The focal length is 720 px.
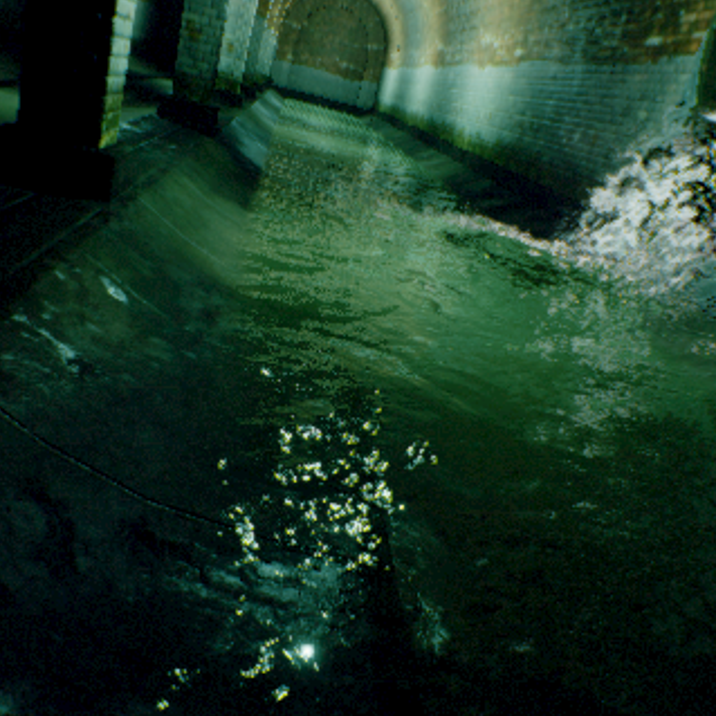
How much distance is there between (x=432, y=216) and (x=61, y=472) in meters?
8.58

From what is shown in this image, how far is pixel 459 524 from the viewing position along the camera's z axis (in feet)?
8.50

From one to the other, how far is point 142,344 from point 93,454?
2.63ft

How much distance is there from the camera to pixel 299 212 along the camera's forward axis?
6824 millimetres

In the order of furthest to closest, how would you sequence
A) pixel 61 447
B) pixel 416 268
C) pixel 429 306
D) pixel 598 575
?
1. pixel 416 268
2. pixel 429 306
3. pixel 598 575
4. pixel 61 447

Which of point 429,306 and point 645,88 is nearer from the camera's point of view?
point 429,306

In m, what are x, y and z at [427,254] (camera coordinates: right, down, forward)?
(0.67, -1.01, 7.22)

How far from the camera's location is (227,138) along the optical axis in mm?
8557

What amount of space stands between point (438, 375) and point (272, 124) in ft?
40.3

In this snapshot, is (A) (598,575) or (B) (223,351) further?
(B) (223,351)

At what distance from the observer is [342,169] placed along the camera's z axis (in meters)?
12.5

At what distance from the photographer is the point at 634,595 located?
96.9 inches

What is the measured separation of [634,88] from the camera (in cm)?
817

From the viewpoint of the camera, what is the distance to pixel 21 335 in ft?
6.76

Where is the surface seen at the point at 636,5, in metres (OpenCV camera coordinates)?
(3.12, -3.98, 8.44)

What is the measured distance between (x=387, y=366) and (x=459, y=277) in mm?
2894

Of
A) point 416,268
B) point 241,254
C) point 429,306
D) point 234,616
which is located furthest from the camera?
point 416,268

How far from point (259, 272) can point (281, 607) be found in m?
2.90

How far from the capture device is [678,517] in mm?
3130

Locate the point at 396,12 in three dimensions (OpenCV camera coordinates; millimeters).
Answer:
(1263, -12302, 26120)

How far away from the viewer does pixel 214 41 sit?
26.5 ft

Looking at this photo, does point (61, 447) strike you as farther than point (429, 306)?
No

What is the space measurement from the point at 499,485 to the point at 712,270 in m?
3.59
